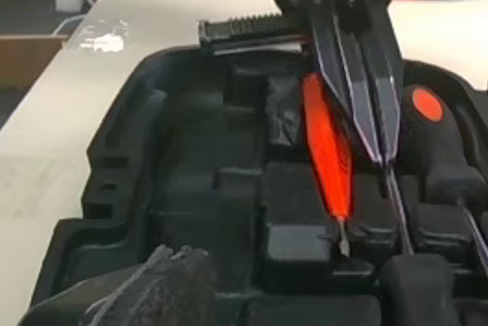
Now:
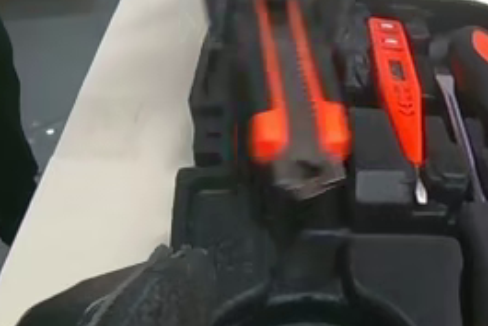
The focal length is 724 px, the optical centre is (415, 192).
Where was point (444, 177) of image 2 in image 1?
[369, 232]
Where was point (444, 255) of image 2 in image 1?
[360, 313]
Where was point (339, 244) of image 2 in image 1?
[242, 304]
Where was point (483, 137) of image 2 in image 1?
[418, 192]
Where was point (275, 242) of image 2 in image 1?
hidden
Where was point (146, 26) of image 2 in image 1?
[70, 89]
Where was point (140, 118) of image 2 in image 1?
[45, 178]
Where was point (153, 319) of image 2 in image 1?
on the gripper
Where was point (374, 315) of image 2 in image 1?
out of view
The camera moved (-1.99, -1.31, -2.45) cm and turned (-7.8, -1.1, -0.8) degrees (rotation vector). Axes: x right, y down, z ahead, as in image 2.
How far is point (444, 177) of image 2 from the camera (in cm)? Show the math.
In image 1: (369, 232)
Lens distortion: small
Corrected for the turn = (369, 232) rotated by (7.8, 1.1, 0.8) degrees = (383, 133)
Disparity in x = 383 - 444 = -61 px
Pixels from centre = 383 - 415 = -32 px
Depth = (focal length * move right - pixels from centre * move ahead) / disparity = (724 * (-1.99) - (-32) * (-2.45)) / (-61) = (-1440.76 - 78.4) / (-61) = -1519.16 / (-61) = 24.9 cm
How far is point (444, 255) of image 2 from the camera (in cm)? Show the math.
In image 1: (360, 313)
Lens distortion: small
Corrected for the turn = (360, 313) rotated by (7.8, 1.1, 0.8) degrees = (374, 213)
Disparity in x = 374 - 444 = -70 px
Pixels from centre = 374 - 415 = -41 px
Depth = (focal length * move right - pixels from centre * move ahead) / disparity = (724 * (-1.99) - (-41) * (-2.45)) / (-70) = (-1440.76 - 100.45) / (-70) = -1541.21 / (-70) = 22.0 cm
